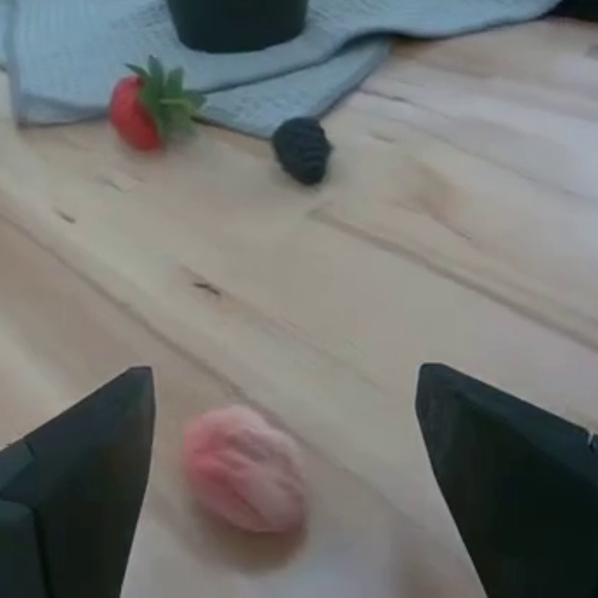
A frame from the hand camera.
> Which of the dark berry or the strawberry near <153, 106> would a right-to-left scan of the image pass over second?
the strawberry
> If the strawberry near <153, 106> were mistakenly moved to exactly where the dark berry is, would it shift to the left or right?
right
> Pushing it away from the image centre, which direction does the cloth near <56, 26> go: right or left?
left
